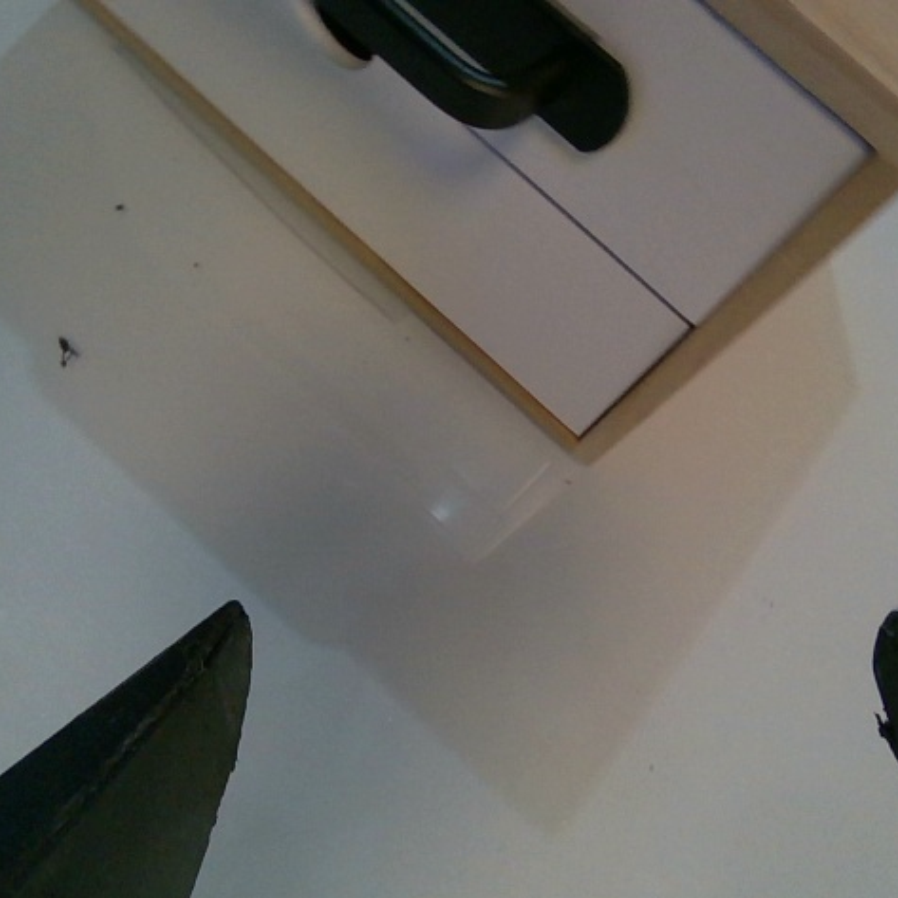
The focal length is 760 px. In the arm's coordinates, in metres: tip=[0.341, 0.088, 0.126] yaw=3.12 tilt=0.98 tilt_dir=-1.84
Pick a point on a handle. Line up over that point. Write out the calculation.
Handle: pixel (492, 61)
Spot straight below the gripper: (318, 732)
Gap right in the image ≈ 0.001 m
Gap up in the image ≈ 0.150 m
Image right, in the arm's axes = (cos(yaw), sin(yaw)) = (cos(3.12), sin(3.12)) = (-1.000, 0.022)
Image up, in the arm's axes = (-sin(yaw), cos(yaw)) = (-0.022, -1.000)
Move = gap right · image right + gap up · image up = 0.001 · (-1.000, 0.022) + 0.150 · (-0.022, -1.000) = (-0.004, -0.150) m
New position = tip + move = (0.341, 0.088) + (-0.004, -0.150) = (0.337, -0.062) m
Length of the move = √((-0.004)² + (-0.150)²) = 0.150 m
Lined up already (within 0.02 m)? 0.150 ≥ 0.02, so no
